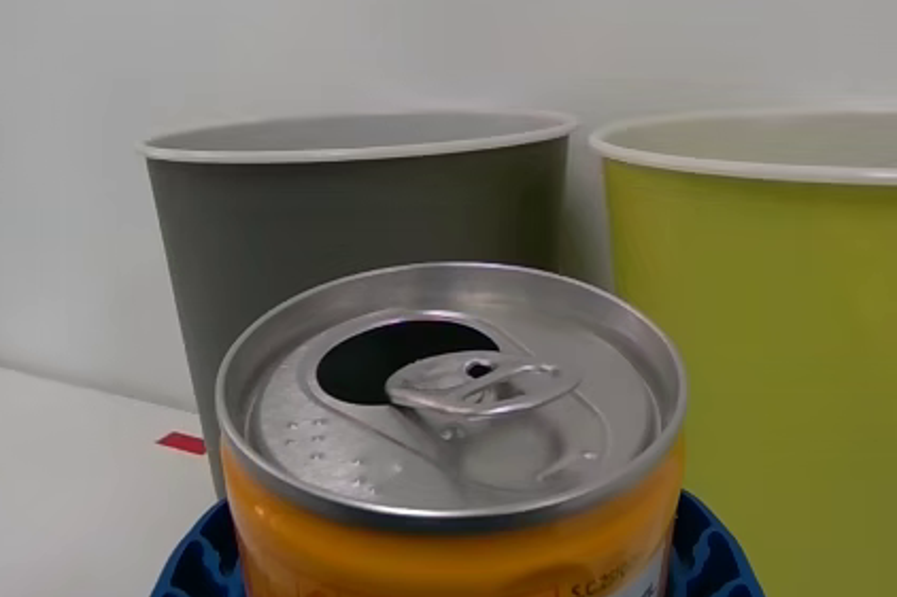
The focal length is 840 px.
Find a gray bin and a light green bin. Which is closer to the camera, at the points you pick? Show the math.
Gray bin: pixel (362, 243), depth ≈ 31.5 cm
Light green bin: pixel (796, 445), depth ≈ 25.0 cm
Depths: 25.0 < 31.5
Answer: light green bin
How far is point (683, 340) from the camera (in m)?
0.270
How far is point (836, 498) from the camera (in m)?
0.248
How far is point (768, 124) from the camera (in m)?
0.390
